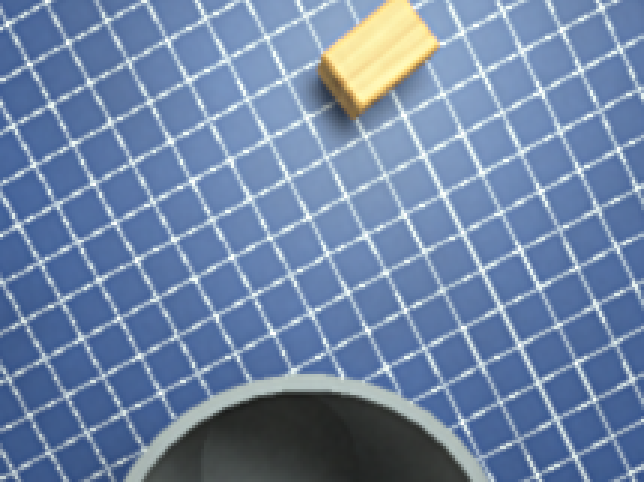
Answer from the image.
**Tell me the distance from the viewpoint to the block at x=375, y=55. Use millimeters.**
225 millimeters

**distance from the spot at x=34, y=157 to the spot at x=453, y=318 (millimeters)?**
148 millimeters

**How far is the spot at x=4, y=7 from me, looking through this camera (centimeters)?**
23 centimeters

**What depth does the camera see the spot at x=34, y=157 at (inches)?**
9 inches

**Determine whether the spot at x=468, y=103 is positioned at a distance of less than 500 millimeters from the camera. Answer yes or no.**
yes

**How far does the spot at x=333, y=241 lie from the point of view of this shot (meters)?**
0.24 meters

